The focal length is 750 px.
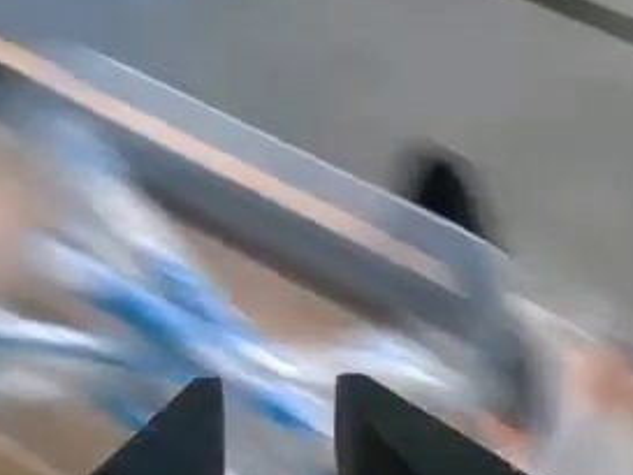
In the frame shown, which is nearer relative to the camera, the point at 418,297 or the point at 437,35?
the point at 418,297

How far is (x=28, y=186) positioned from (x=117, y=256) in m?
0.09

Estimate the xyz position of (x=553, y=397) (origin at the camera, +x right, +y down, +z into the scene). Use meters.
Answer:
(0.069, 0.048, 0.231)

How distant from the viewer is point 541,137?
1.53 metres

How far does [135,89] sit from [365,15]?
56.25 inches

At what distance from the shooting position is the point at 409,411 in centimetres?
9.2

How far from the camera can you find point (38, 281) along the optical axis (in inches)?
11.43

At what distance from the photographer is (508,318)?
0.26 meters

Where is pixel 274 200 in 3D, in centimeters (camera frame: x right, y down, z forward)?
(-1.8, -1.5, 31.4)

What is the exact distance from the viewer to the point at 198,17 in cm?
157.6

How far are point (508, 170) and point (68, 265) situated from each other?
4.260 feet

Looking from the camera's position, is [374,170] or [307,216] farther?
[374,170]

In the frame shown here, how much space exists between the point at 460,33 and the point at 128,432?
1.52 m

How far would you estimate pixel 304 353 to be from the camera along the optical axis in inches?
9.27

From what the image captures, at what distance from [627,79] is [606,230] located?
38.4 cm

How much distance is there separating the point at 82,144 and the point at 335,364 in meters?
0.13

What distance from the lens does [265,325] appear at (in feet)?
1.04

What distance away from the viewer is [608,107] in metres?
1.60

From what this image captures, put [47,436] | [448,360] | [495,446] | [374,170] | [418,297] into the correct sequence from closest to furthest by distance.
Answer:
[495,446] < [448,360] < [47,436] < [418,297] < [374,170]

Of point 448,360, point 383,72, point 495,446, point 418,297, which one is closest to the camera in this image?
point 495,446

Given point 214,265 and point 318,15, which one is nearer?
point 214,265

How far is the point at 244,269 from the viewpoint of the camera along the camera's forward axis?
1.071ft

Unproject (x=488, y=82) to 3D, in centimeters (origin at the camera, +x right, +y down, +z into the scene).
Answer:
(34.1, -31.3, 159.1)
